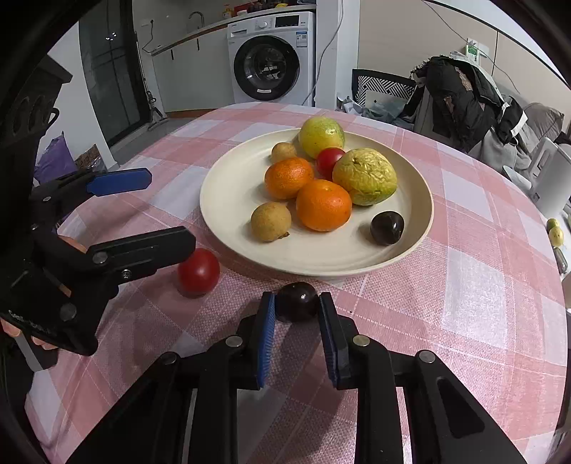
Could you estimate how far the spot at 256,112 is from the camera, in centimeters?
Roughly 32.0 centimeters.
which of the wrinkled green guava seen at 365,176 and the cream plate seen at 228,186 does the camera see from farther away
The cream plate is farther.
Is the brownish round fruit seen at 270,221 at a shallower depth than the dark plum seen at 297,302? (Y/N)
N
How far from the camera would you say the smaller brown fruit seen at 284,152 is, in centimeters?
18.4 centimeters.
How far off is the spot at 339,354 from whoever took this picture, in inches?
The camera is 2.8 inches from the spot at 339,354.
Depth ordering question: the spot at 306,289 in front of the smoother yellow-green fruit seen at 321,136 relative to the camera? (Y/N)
Y
